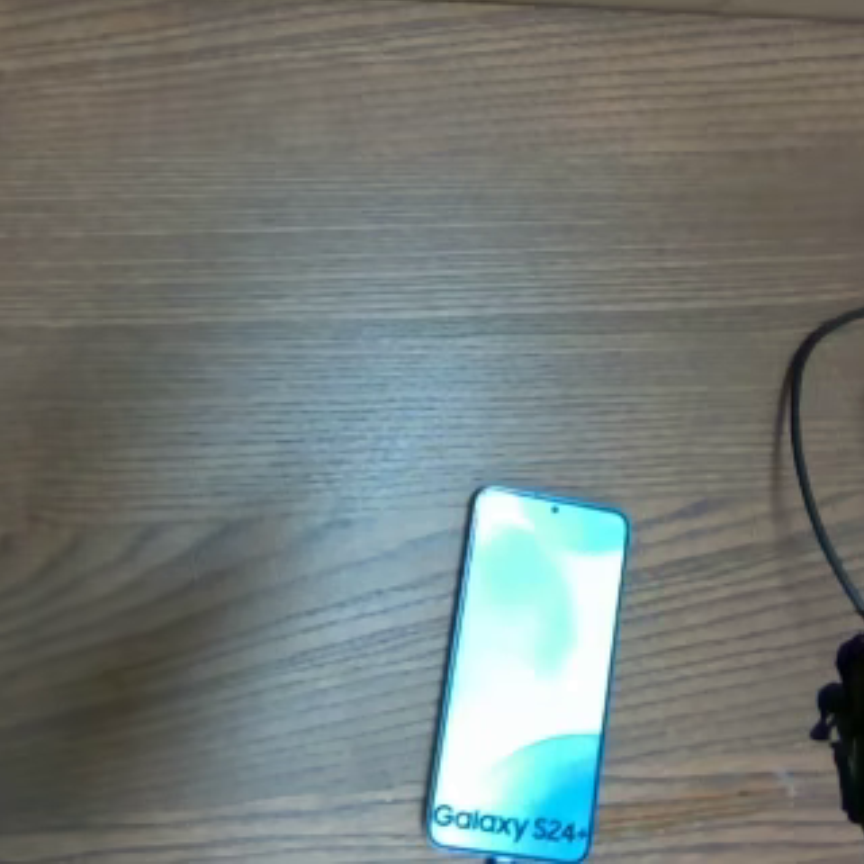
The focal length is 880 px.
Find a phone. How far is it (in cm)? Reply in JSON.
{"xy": [514, 784], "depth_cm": 38.5}
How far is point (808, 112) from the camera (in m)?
0.466
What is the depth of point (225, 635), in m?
0.382
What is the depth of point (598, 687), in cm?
39.6
